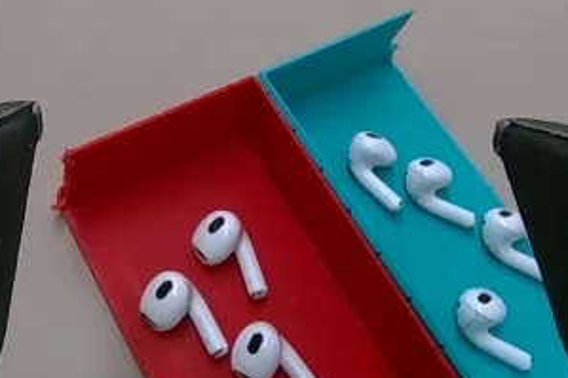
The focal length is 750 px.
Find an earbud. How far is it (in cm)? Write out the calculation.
Position in the image: (481, 310)
Edges: (469, 289), (505, 364)
Size in the image = √((505 - 469)² + (364 - 289)²) = 83 px
Actual size ≈ 2.7 cm
Depth = focal length × actual size / size in the image = 750 × 2.7 / 83 = 24.4 cm
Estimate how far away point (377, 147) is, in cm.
27.0
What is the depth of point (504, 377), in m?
0.243
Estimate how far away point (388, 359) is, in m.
0.234
